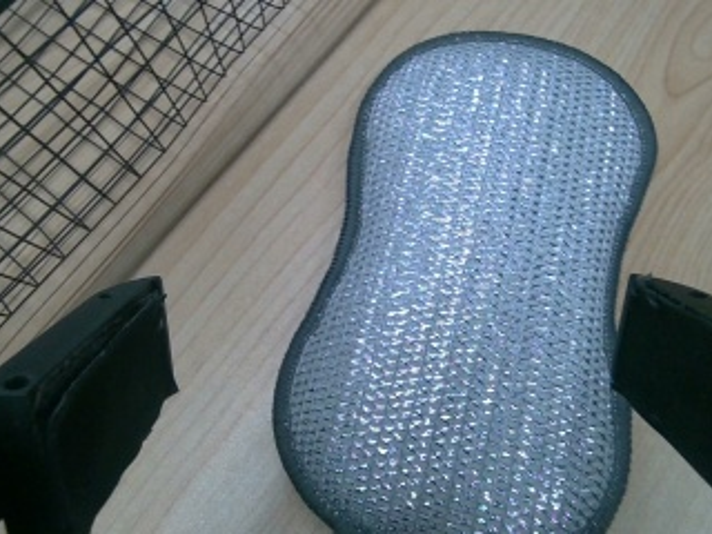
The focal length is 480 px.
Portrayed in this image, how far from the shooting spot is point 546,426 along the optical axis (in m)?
0.132

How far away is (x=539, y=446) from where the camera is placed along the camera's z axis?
0.131 metres

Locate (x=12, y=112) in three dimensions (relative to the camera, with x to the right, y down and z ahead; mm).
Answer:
(-147, -66, 200)

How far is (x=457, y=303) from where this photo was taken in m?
0.144

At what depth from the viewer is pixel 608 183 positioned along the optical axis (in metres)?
0.154

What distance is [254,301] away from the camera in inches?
6.58

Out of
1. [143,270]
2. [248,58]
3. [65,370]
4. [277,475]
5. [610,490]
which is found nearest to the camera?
[65,370]

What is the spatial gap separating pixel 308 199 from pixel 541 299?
86 millimetres

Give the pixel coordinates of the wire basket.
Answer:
[10, 143]

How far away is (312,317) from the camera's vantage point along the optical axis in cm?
15.1

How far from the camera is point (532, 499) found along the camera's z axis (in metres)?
0.127

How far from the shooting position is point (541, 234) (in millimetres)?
149

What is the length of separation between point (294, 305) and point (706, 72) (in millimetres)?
172

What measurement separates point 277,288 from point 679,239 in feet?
0.442

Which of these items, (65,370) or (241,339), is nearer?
(65,370)

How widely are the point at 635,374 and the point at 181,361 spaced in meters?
0.134

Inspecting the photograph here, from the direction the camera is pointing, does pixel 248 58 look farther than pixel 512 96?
Yes

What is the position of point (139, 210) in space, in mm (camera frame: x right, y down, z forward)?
(-82, -22, 180)
